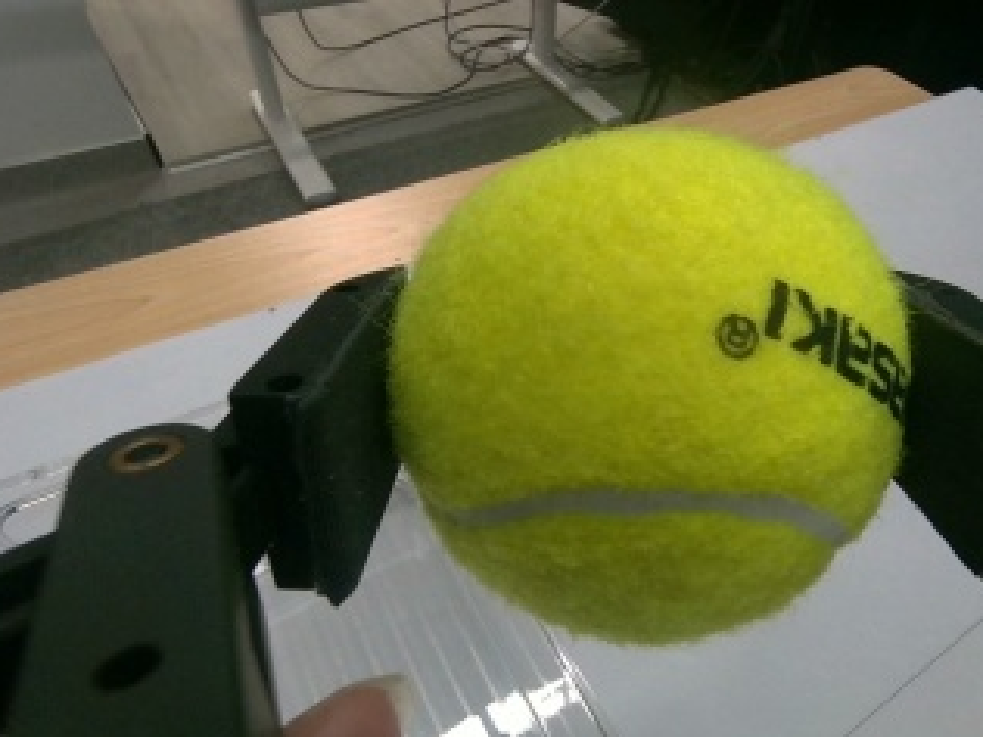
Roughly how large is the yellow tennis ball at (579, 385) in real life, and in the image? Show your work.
Actual size ≈ 6.9 cm
Endpoints: (390, 385), (906, 385)
Size in the image = 906 - 390 = 516 px
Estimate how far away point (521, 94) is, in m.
2.066
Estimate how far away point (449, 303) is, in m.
0.085
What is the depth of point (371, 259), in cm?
41.2
